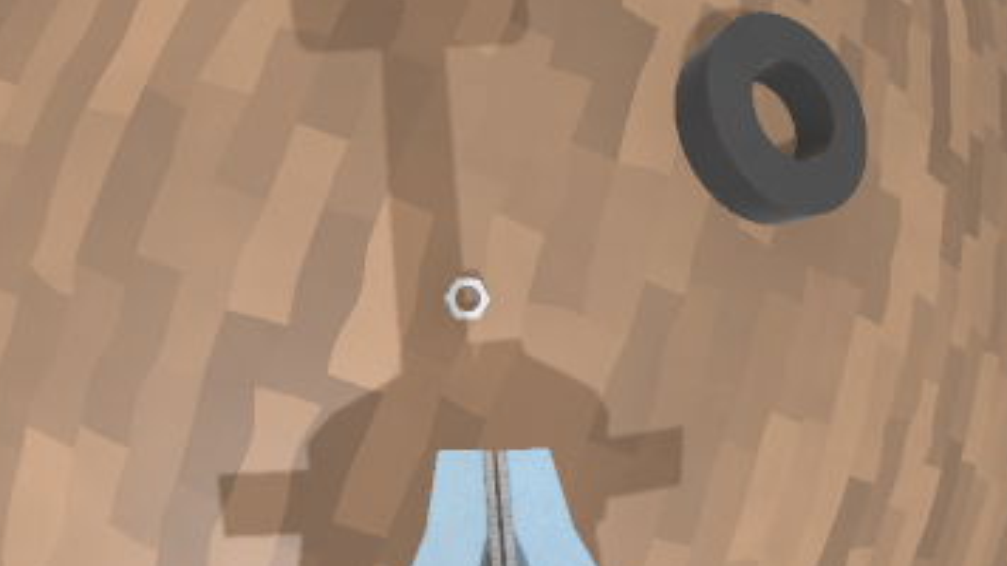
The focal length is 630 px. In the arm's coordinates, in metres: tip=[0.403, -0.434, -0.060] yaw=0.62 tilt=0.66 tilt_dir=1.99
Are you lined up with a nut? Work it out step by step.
Nut: at (479, 298)
Where the gripper would land if lowered vertically: (461, 451)
Offset right in the picture ≈ 0.004 m
Offset up in the picture ≈ 0.038 m
Picture right, in the arm's axes = (cos(yaw), sin(yaw)) = (cos(0.62), sin(0.62)) = (0.814, 0.581)
Picture up, in the arm's axes = (-sin(yaw), cos(yaw)) = (-0.581, 0.814)
Move = offset right × picture right + offset up × picture up = 0.004 × (0.814, 0.581) + 0.038 × (-0.581, 0.814) = (-0.019, 0.033) m
Target = tip + move = (0.403, -0.434) + (-0.019, 0.033) = (0.384, -0.401) m
Length of the move = √((-0.019)² + 0.033²) = 0.038 m
Lined up (within 0.02 m)? 0.038 ≥ 0.02, so no
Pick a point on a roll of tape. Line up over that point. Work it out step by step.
Roll of tape: at (736, 137)
Where the gripper would land if lowered vertically: (461, 451)
Offset right in the picture ≈ 0.072 m
Offset up in the picture ≈ 0.082 m
Picture right, in the arm's axes = (cos(yaw), sin(yaw)) = (cos(0.62), sin(0.62)) = (0.814, 0.581)
Picture up, in the arm's axes = (-sin(yaw), cos(yaw)) = (-0.581, 0.814)
Move = offset right × picture right + offset up × picture up = 0.072 × (0.814, 0.581) + 0.082 × (-0.581, 0.814) = (0.011, 0.109) m
Target = tip + move = (0.403, -0.434) + (0.011, 0.109) = (0.414, -0.325) m
Length of the move = √(0.011² + 0.109²) = 0.110 m
Lined up already (within 0.02 m)? 0.110 ≥ 0.02, so no
